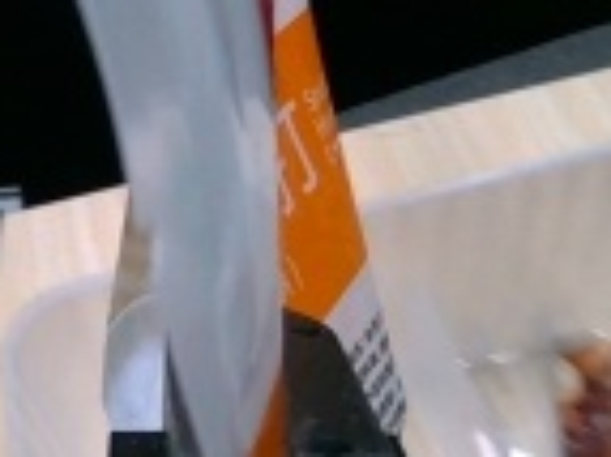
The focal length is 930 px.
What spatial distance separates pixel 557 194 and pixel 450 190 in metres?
0.041

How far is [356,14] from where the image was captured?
113.3 centimetres

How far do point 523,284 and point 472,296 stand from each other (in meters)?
0.020

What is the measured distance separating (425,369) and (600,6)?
1034 millimetres

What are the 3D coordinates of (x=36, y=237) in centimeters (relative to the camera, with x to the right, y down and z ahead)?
(-13.0, 0.4, 43.5)

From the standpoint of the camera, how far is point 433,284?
343 millimetres

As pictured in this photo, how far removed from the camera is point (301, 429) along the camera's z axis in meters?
0.079

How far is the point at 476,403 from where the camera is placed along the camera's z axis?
331 mm

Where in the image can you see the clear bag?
[185,108]

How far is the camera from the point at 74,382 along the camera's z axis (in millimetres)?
307

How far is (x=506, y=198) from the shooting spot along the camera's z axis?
32.8 centimetres

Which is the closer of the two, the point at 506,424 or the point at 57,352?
the point at 57,352

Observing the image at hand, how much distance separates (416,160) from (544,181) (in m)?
0.138

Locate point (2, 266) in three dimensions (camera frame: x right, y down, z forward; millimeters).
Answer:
(-143, 18, 422)

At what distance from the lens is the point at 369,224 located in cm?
31.5

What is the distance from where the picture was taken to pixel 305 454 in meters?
0.075
